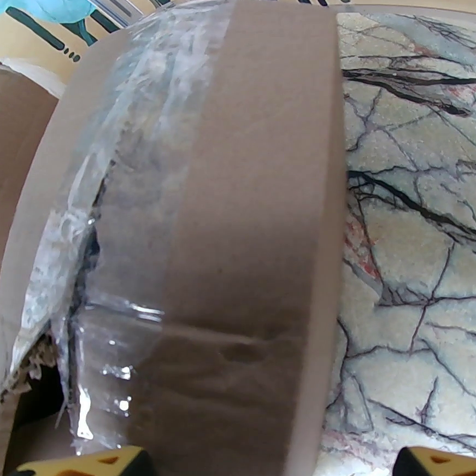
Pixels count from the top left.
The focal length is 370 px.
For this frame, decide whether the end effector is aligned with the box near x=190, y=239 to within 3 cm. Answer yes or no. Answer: No
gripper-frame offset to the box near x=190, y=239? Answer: Left 2.6 cm, up 4.3 cm and forward 3.4 cm
